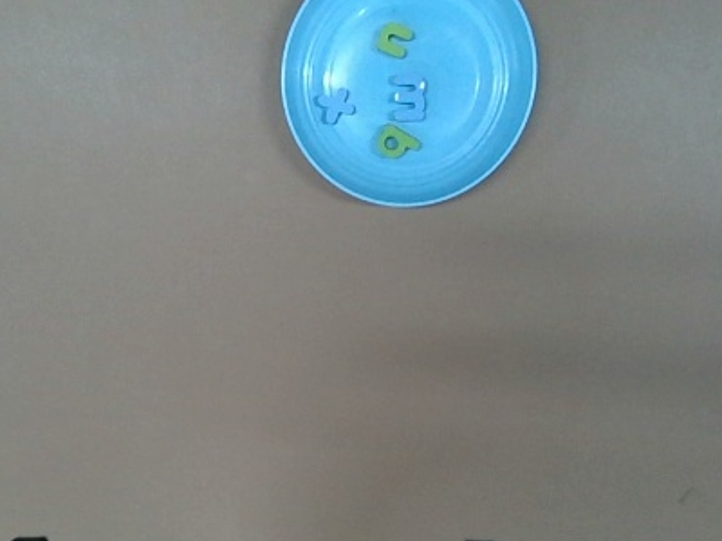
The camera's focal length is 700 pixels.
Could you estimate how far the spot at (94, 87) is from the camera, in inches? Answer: ~23in
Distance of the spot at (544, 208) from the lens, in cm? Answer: ~61cm
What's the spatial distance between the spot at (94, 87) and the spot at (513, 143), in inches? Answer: ~14in
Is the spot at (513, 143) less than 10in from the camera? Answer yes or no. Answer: no
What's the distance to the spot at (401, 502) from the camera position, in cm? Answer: ~66cm
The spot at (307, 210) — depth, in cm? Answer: ~60cm
